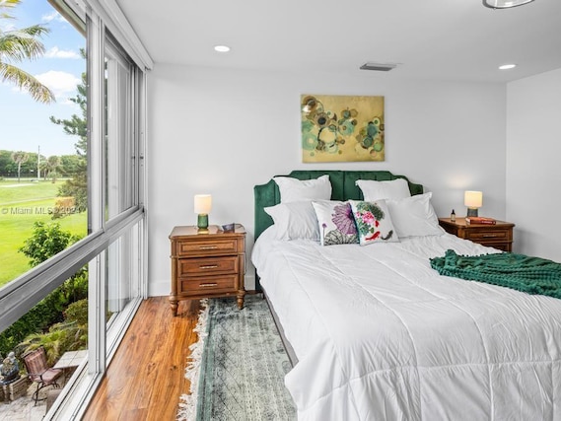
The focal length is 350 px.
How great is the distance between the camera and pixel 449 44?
3.04 metres

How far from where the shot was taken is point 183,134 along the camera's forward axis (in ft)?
11.9

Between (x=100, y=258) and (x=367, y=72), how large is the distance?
321 cm

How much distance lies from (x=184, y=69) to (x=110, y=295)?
7.59 ft

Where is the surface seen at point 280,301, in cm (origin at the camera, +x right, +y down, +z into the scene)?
(0, 57, 219)

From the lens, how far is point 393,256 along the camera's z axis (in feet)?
8.47

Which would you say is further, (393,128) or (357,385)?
(393,128)

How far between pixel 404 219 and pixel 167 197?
7.77 feet

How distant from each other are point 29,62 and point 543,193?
4.80m

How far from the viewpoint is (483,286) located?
1931 millimetres

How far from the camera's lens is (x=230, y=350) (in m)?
2.53

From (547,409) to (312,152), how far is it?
290 centimetres

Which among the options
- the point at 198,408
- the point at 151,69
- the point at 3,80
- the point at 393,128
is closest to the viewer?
the point at 3,80

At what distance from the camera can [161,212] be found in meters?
3.62

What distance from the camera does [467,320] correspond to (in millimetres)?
1521

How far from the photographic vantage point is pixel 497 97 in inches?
173

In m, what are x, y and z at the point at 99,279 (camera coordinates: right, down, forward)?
(-1.13, 0.43, 2.13)

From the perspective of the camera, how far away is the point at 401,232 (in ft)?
10.7

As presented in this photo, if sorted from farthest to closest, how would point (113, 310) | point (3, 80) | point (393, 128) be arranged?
point (393, 128) > point (113, 310) > point (3, 80)

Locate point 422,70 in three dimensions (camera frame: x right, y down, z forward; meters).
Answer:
(1.50, -1.48, 3.77)

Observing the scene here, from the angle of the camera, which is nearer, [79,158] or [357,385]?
[357,385]

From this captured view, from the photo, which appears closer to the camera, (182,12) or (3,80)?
(3,80)

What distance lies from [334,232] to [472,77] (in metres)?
2.64
